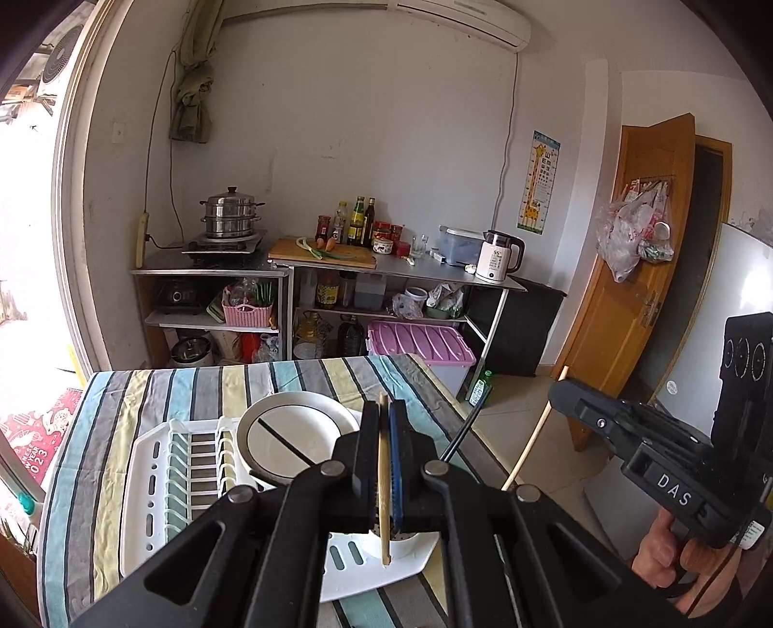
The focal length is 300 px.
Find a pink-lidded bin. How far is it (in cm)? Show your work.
Pixel: (421, 343)
Opposite edges: (372, 322), (468, 368)
Span in the image = √((468 − 372)² + (368 − 322)²) = 106 px
True span ≈ 57.2 cm
Distance from the camera = focal length × true span ÷ span in the image = 300 × 57.2 ÷ 106 = 161.9 cm
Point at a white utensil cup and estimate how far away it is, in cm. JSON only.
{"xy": [411, 544], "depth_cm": 25.9}
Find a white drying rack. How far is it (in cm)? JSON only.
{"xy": [160, 483], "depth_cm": 27.4}
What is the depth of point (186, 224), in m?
1.29
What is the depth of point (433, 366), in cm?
141.3
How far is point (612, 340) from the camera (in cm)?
131.2
